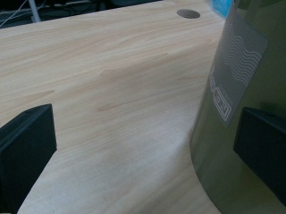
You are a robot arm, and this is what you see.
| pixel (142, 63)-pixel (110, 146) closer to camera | pixel (110, 146) |
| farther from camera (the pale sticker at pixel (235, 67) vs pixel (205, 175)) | pixel (205, 175) |
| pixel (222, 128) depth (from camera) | 12.5 cm |
